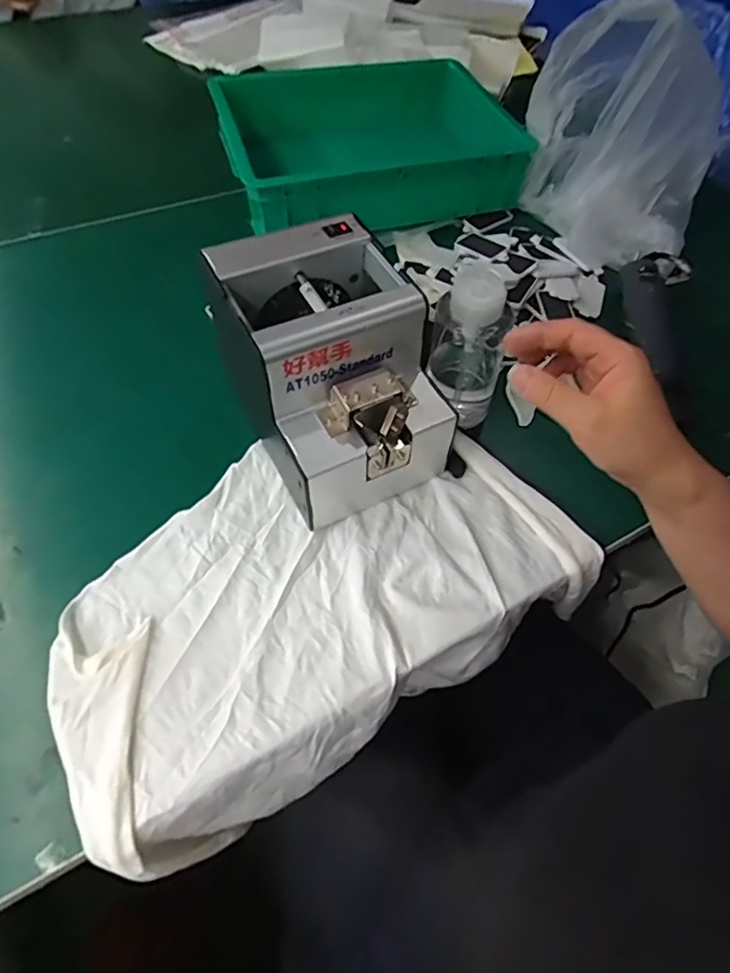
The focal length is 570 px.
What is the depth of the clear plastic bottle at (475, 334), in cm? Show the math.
Edges: (498, 272), (458, 426)
Real span: about 13.4 cm
Span in pixels = sqrt((498 - 458)^2 + (426 - 272)^2) = 159 px
Distance from the camera = focal length * real span / span in pixels = 570 * 13.4 / 159 = 48.0 cm
